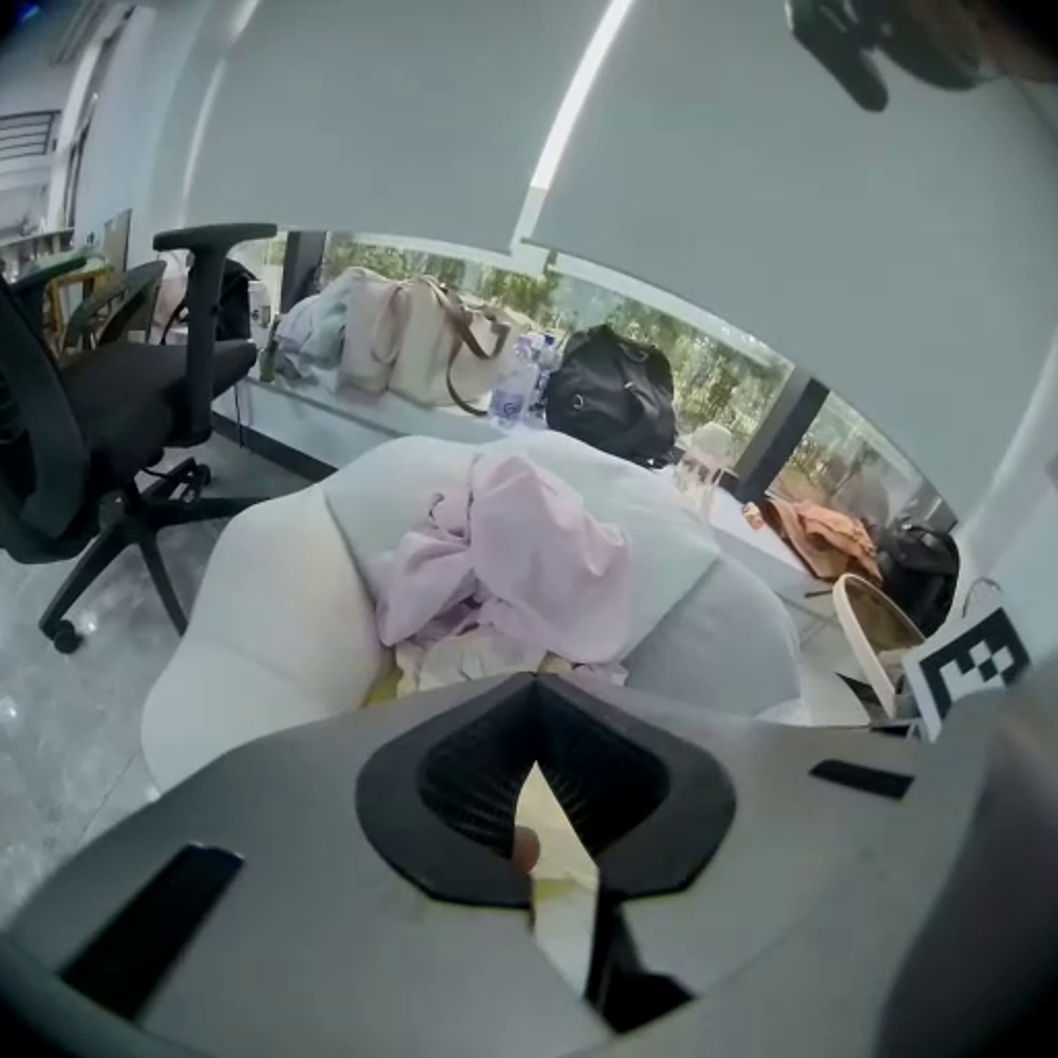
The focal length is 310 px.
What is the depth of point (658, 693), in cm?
43.3
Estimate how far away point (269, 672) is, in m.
0.24
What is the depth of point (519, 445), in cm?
54.2
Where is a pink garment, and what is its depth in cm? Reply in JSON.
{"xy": [509, 546], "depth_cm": 36.1}
